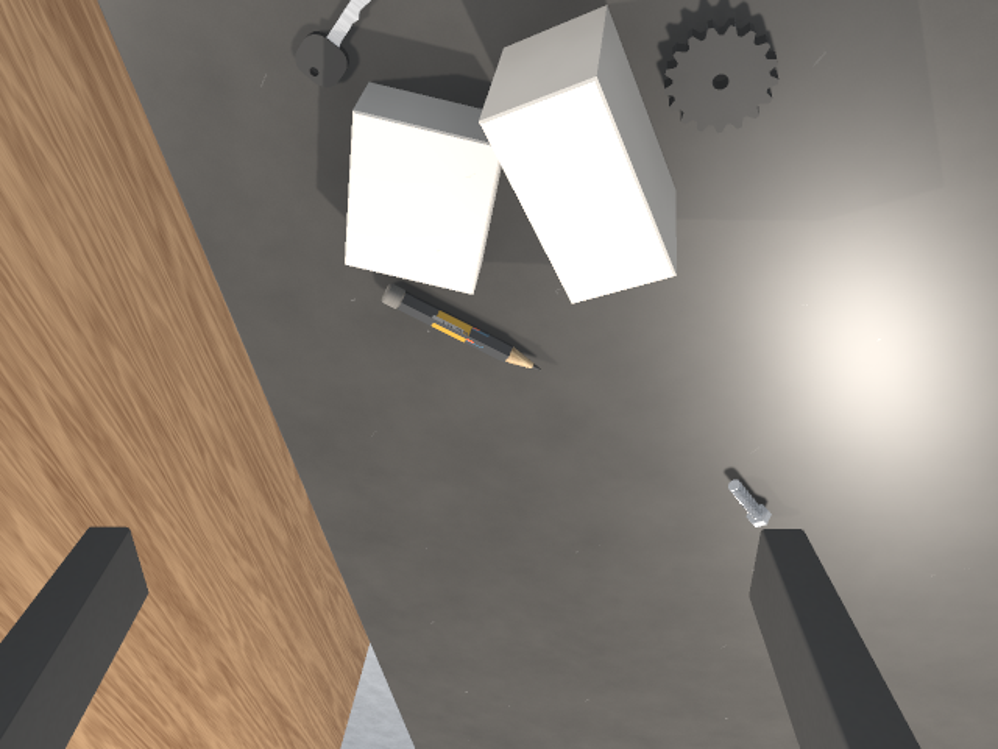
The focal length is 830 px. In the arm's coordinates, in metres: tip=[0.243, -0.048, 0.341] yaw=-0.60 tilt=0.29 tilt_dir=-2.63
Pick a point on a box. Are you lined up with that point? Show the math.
Box: pixel (420, 188)
Where the gripper would land: above the image
Gap right in the image ≈ -0.063 m
Gap up in the image ≈ -0.094 m
Image right, in the arm's axes = (cos(yaw), sin(yaw)) = (cos(-0.60), sin(-0.60)) = (0.825, -0.565)
Image up, in the arm's axes = (-sin(yaw), cos(yaw)) = (0.565, 0.825)
Move = gap right × image right + gap up × image up = -0.063 × (0.825, -0.565) + (-0.094) × (0.565, 0.825) = (-0.105, -0.042) m
New position = tip + move = (0.243, -0.048) + (-0.105, -0.042) = (0.138, -0.090) m
Distance to move = √((-0.105)² + (-0.042)²) = 0.113 m
Lined up (within 0.02 m)? 0.113 ≥ 0.02, so no
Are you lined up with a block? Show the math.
Block: pixel (583, 156)
Where the gripper would land: above the image
Gap right in the image ≈ 0.007 m
Gap up in the image ≈ -0.053 m
Image right, in the arm's axes = (cos(yaw), sin(yaw)) = (cos(-0.60), sin(-0.60)) = (0.825, -0.565)
Image up, in the arm's axes = (-sin(yaw), cos(yaw)) = (0.565, 0.825)
Move = gap right × image right + gap up × image up = 0.007 × (0.825, -0.565) + (-0.053) × (0.565, 0.825) = (-0.024, -0.048) m
New position = tip + move = (0.243, -0.048) + (-0.024, -0.048) = (0.219, -0.096) m
Distance to move = √((-0.024)² + (-0.048)²) = 0.054 m
Lined up (within 0.02 m)? 0.054 ≥ 0.02, so no
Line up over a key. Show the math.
Key: pixel (328, 49)
Where the gripper would land: above the image
Gap right in the image ≈ -0.103 m
Gap up in the image ≈ -0.046 m
Image right, in the arm's axes = (cos(yaw), sin(yaw)) = (cos(-0.60), sin(-0.60)) = (0.825, -0.565)
Image up, in the arm's axes = (-sin(yaw), cos(yaw)) = (0.565, 0.825)
Move = gap right × image right + gap up × image up = -0.103 × (0.825, -0.565) + (-0.046) × (0.565, 0.825) = (-0.111, 0.020) m
New position = tip + move = (0.243, -0.048) + (-0.111, 0.020) = (0.132, -0.028) m
Distance to move = √((-0.111)² + 0.020²) = 0.113 m
Lined up already (within 0.02 m)? 0.113 ≥ 0.02, so no
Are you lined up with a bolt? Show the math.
Bolt: pixel (750, 504)
Where the gripper would land: above the image
Gap right in the image ≈ 0.118 m
Gap up in the image ≈ -0.307 m
Image right, in the arm's axes = (cos(yaw), sin(yaw)) = (cos(-0.60), sin(-0.60)) = (0.825, -0.565)
Image up, in the arm's axes = (-sin(yaw), cos(yaw)) = (0.565, 0.825)
Move = gap right × image right + gap up × image up = 0.118 × (0.825, -0.565) + (-0.307) × (0.565, 0.825) = (-0.076, -0.320) m
New position = tip + move = (0.243, -0.048) + (-0.076, -0.320) = (0.167, -0.368) m
Distance to move = √((-0.076)² + (-0.320)²) = 0.329 m
Lined up (within 0.02 m)? 0.329 ≥ 0.02, so no
